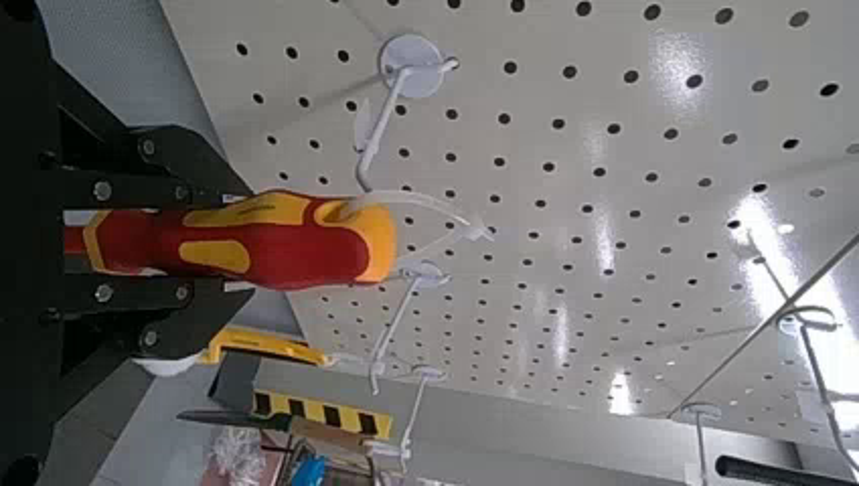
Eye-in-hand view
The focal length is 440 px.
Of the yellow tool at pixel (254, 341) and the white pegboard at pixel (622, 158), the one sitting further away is the yellow tool.
